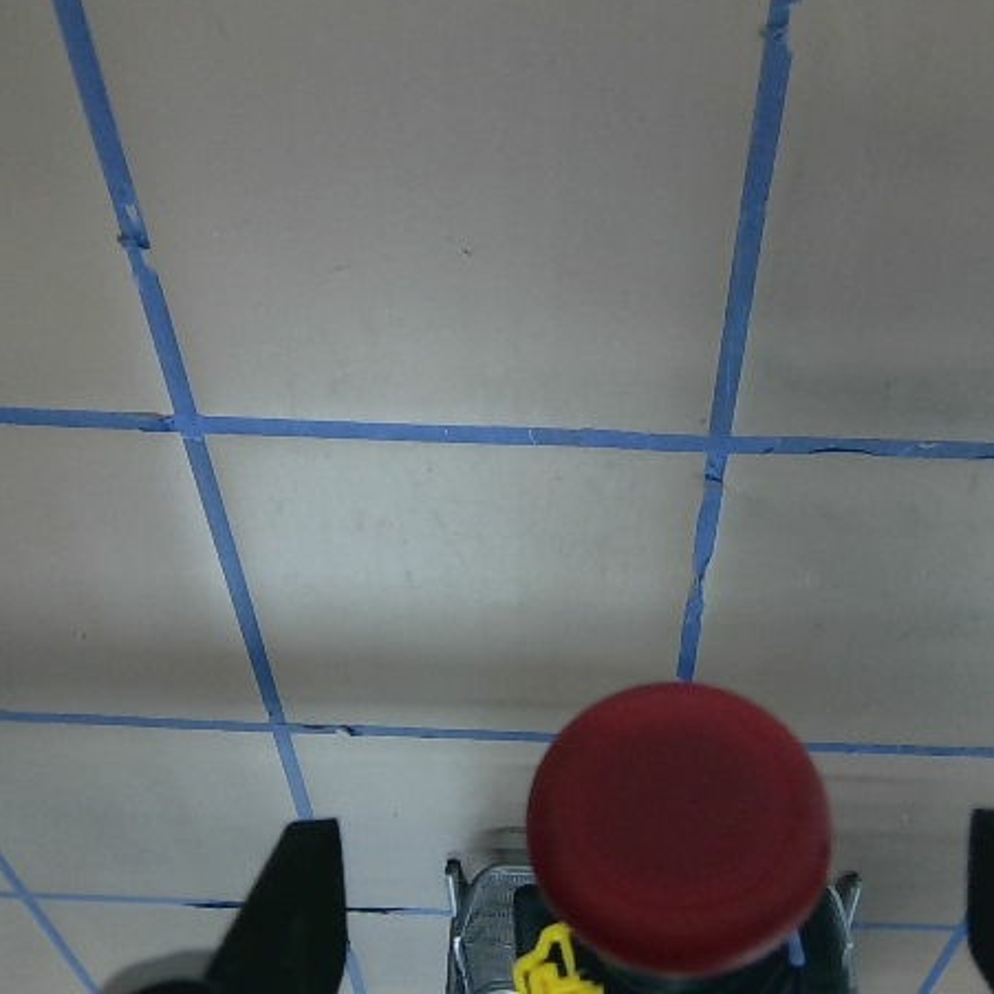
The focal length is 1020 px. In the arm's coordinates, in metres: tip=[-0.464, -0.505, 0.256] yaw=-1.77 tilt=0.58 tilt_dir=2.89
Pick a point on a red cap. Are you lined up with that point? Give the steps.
Red cap: at (677, 807)
Where the gripper would land: (625, 148)
Error right in the picture ≈ 0.002 m
Error up in the picture ≈ 0.031 m (as if seen from straight overhead; perspective puts the point's pixel below the landing spot)
Picture right, in the arm's axes = (cos(yaw), sin(yaw)) = (cos(-1.77), sin(-1.77)) = (-0.198, -0.980)
Picture up, in the arm's axes = (-sin(yaw), cos(yaw)) = (0.980, -0.198)
Move = error right × picture right + error up × picture up = 0.002 × (-0.198, -0.980) + 0.031 × (0.980, -0.198) = (0.030, -0.008) m
New position = tip + move = (-0.464, -0.505) + (0.030, -0.008) = (-0.434, -0.513) m
Length of the move = √(0.030² + (-0.008)²) = 0.031 m
Lined up (within 0.02 m)? 0.031 ≥ 0.02, so no
